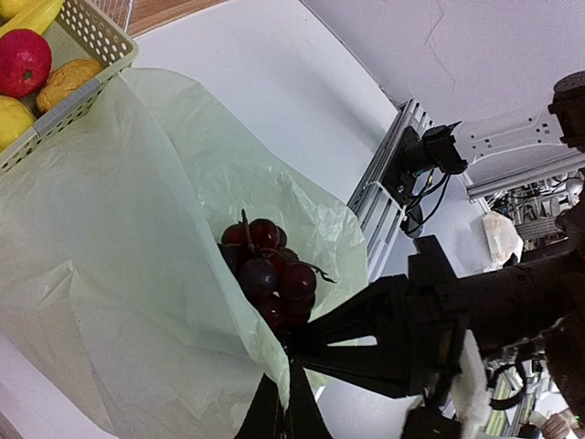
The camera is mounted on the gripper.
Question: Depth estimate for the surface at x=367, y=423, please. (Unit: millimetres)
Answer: 415

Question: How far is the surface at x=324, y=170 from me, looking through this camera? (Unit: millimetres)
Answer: 491

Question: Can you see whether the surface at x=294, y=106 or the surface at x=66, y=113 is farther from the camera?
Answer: surface at x=294, y=106

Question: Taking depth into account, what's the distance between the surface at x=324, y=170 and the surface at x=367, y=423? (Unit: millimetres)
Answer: 423

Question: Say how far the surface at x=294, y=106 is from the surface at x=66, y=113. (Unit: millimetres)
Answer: 349

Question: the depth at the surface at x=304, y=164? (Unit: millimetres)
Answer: 472

